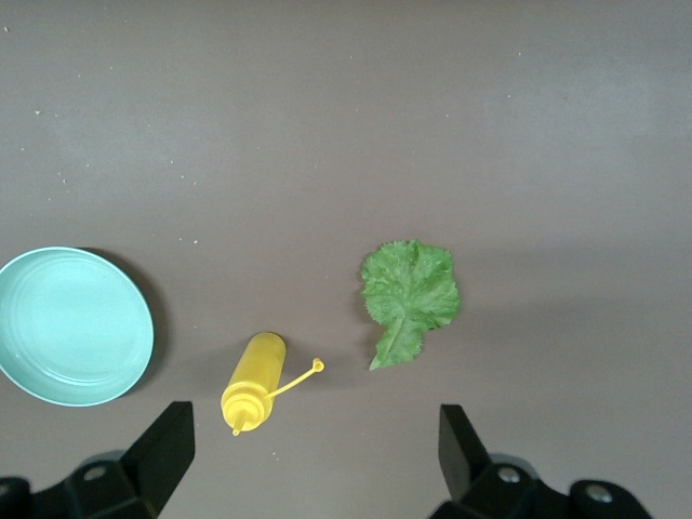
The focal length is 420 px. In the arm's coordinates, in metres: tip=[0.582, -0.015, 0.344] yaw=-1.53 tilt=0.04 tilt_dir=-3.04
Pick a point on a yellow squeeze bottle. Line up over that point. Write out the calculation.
Yellow squeeze bottle: pixel (251, 391)
Where the gripper would land: (336, 265)
Offset right in the image ≈ -0.077 m
Offset up in the image ≈ -0.092 m
Image right, in the arm's axes = (cos(yaw), sin(yaw)) = (cos(-1.53), sin(-1.53)) = (0.041, -0.999)
Image up, in the arm's axes = (-sin(yaw), cos(yaw)) = (0.999, 0.041)
Move = offset right × image right + offset up × image up = -0.077 × (0.041, -0.999) + (-0.092) × (0.999, 0.041) = (-0.095, 0.073) m
New position = tip + move = (0.582, -0.015) + (-0.095, 0.073) = (0.487, 0.058) m
Length of the move = √((-0.095)² + 0.073²) = 0.120 m
Already lined up (within 0.02 m)? 0.120 ≥ 0.02, so no
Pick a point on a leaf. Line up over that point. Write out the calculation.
Leaf: pixel (409, 287)
Where the gripper would land: (336, 265)
Offset right in the image ≈ 0.087 m
Offset up in the image ≈ -0.026 m
Image right, in the arm's axes = (cos(yaw), sin(yaw)) = (cos(-1.53), sin(-1.53)) = (0.041, -0.999)
Image up, in the arm's axes = (-sin(yaw), cos(yaw)) = (0.999, 0.041)
Move = offset right × image right + offset up × image up = 0.087 × (0.041, -0.999) + (-0.026) × (0.999, 0.041) = (-0.022, -0.088) m
New position = tip + move = (0.582, -0.015) + (-0.022, -0.088) = (0.560, -0.103) m
Length of the move = √((-0.022)² + (-0.088)²) = 0.091 m
Already lined up (within 0.02 m)? 0.091 ≥ 0.02, so no
